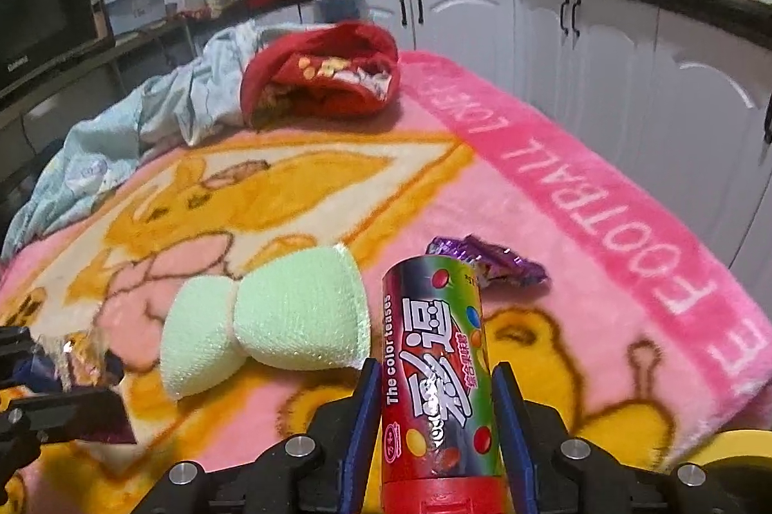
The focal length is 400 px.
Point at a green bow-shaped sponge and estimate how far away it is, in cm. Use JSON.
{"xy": [267, 329], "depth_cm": 18.7}
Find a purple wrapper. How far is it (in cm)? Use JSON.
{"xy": [492, 265], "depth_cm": 23.3}
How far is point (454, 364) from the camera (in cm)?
10.9
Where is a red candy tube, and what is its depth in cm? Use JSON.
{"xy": [438, 406], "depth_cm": 10.1}
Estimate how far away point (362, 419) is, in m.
0.09
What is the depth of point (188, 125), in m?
0.45
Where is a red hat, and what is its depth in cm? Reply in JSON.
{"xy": [319, 72], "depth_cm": 38.9}
